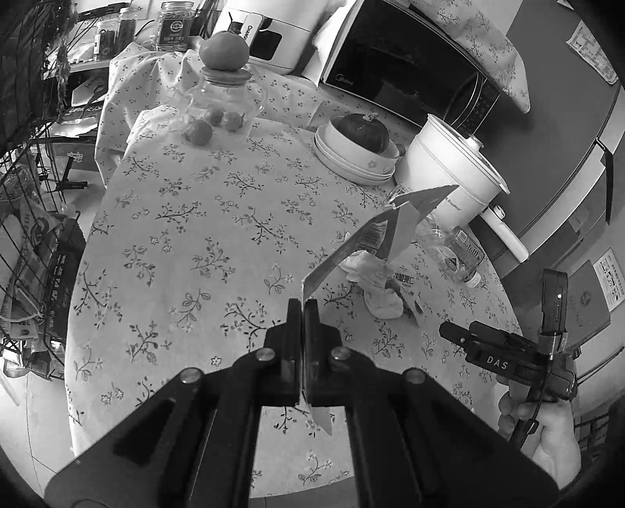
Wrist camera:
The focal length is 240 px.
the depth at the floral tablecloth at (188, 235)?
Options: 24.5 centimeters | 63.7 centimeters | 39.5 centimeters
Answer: 24.5 centimeters
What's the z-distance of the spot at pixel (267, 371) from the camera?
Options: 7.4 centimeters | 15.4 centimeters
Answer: 7.4 centimeters
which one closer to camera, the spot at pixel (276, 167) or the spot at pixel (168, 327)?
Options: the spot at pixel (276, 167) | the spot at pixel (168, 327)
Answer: the spot at pixel (168, 327)
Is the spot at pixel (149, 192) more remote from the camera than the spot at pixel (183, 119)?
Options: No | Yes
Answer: No
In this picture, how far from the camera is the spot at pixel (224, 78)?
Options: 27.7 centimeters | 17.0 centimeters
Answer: 27.7 centimeters
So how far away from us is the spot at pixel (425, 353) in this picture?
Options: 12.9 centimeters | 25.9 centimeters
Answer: 25.9 centimeters
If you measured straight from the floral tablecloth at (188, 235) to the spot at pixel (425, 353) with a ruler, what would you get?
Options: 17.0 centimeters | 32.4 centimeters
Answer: 32.4 centimeters
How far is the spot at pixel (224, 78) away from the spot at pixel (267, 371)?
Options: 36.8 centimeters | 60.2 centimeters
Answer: 36.8 centimeters
